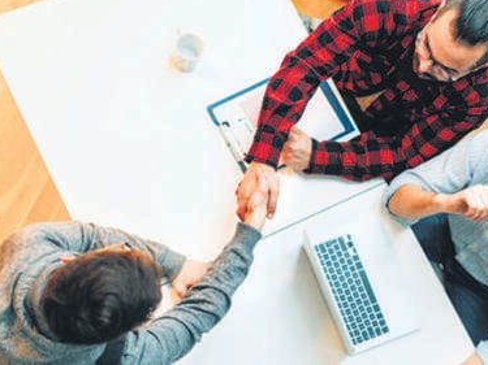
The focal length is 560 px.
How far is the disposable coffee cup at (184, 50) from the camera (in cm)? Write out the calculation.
Endpoints: (194, 33), (179, 71)
Actual size ≈ 10.6 cm
Size in the image = √((194 − 179)² + (71 − 33)²) = 41 px
Distance = focal length × actual size ÷ size in the image = 560 × 10.6 ÷ 41 = 144.8 cm
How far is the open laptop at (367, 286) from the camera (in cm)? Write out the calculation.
Endpoints: (330, 220), (381, 345)
Actual size ≈ 32.5 cm
Size in the image = √((381 − 330)² + (345 − 220)²) = 135 px
Distance = focal length × actual size ÷ size in the image = 560 × 32.5 ÷ 135 = 134.8 cm
